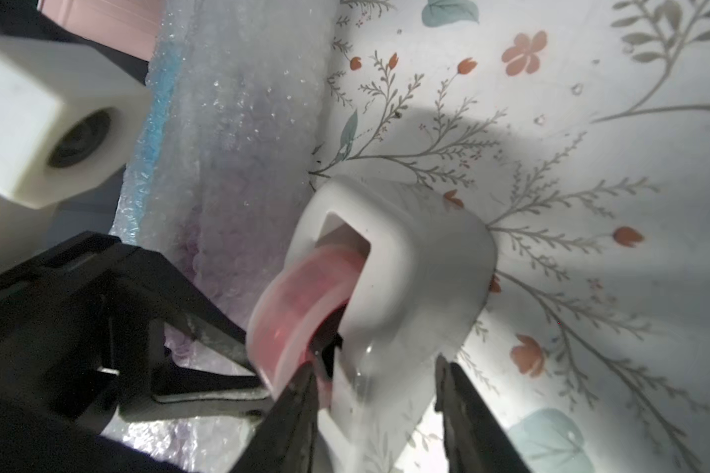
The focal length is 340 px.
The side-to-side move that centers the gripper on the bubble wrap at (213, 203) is eight centimetres to the left.
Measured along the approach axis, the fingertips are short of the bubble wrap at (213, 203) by seven centimetres.
